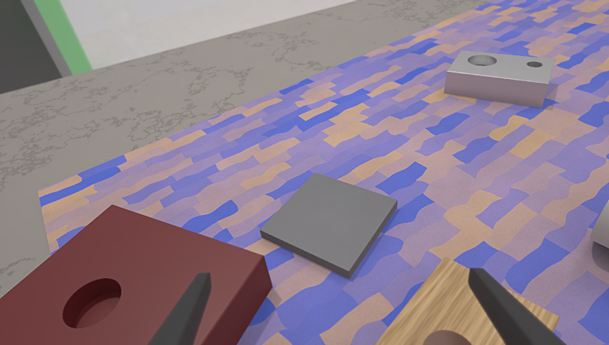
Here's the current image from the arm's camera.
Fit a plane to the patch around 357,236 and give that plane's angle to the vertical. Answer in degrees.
90 deg
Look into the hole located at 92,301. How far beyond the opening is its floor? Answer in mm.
10 millimetres
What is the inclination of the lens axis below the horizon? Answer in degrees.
38 deg
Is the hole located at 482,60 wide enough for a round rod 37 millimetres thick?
No
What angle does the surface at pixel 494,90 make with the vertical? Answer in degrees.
0 deg
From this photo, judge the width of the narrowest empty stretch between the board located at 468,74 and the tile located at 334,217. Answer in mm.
129 millimetres
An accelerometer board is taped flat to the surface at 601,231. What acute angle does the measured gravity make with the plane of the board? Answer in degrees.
11 deg
